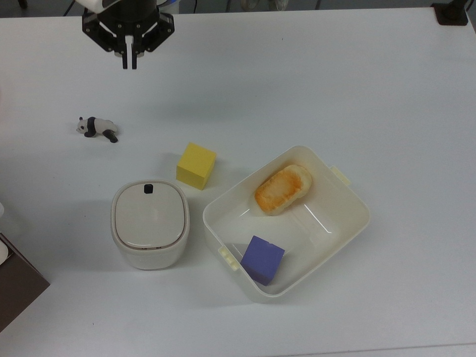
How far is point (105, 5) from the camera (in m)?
0.501
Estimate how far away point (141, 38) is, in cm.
63.2
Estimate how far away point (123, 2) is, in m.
0.543
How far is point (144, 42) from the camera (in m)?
0.659
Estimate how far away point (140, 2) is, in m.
0.549
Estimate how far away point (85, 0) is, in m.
0.488
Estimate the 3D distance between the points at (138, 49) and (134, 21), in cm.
8.7
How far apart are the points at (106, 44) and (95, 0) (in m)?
0.162
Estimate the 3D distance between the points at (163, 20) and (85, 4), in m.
0.154
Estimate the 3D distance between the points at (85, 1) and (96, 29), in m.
0.131
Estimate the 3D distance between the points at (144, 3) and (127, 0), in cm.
2.4
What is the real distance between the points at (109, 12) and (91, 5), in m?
0.085
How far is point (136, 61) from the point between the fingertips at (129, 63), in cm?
2.4
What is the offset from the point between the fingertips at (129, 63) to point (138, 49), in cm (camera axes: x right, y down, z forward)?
1.9, -0.9, -4.7
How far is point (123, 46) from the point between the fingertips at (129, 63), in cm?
5.5
